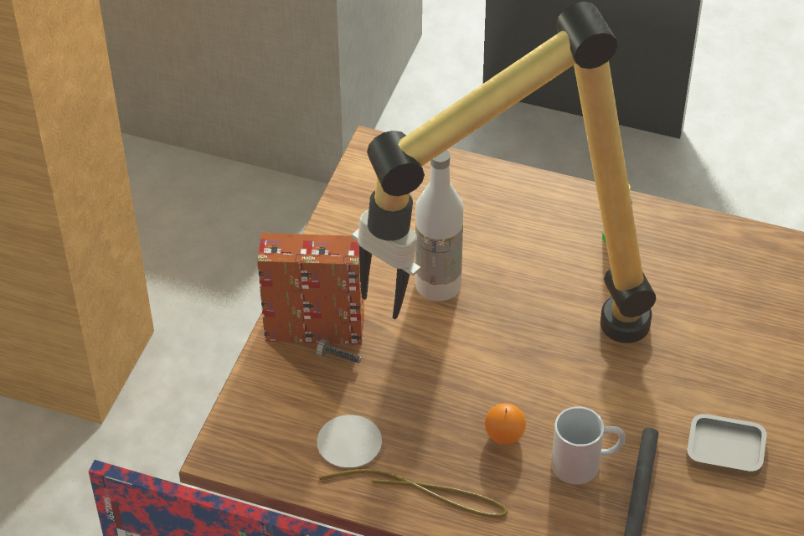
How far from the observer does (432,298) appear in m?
3.029

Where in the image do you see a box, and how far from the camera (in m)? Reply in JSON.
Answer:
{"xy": [311, 288], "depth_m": 2.872}

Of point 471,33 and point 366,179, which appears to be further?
point 471,33

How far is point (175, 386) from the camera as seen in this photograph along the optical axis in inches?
154.00

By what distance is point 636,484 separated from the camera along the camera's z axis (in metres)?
2.761

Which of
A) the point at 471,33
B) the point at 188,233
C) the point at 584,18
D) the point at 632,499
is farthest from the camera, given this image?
the point at 471,33

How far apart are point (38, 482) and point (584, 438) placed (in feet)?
4.576

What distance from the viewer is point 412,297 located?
3.037 meters

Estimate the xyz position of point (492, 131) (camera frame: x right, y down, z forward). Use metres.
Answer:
(0.215, -0.326, 4.417)

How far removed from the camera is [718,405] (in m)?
2.886

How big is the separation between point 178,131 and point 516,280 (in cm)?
150.8

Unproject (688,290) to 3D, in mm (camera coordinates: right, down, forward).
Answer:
(473, 37, 3044)

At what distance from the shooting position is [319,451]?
2.827m

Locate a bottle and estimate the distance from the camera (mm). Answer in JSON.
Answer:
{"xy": [439, 234], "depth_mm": 2911}

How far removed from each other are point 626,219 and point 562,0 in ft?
5.052

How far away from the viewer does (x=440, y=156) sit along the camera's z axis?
282.9 cm

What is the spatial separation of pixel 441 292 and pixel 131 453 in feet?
3.459

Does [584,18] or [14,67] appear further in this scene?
[14,67]

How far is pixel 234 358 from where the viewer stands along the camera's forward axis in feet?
12.999
